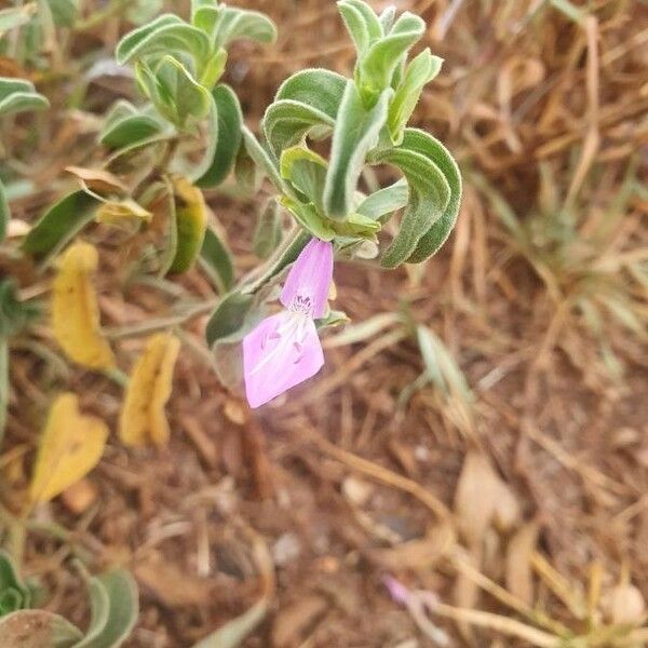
How far away does the yellow leaf seen at (79,309) sit from the point where this was shot in cm? Format: JSON
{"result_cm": 31.0}
What's the z-distance of point (22,301) from the camera in cm? Format: JSON
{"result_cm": 32.9}
i need the depth for the fuzzy green leaf seen at (351,148)
Measure in cm. Format: JSON
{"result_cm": 21.6}
Is the gap between the camera and the pink flower seen at (291,329) smaller than 10 cm? Format: JSON
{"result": false}
is the camera less than 20 cm away from point (201,397)
Format: JSON
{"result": false}
Depth to point (505,30), please. Measure in cm. Format: JSON
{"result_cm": 41.4}
Give me the depth of point (304,310). Measure in cm. Format: JSON
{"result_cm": 24.2}
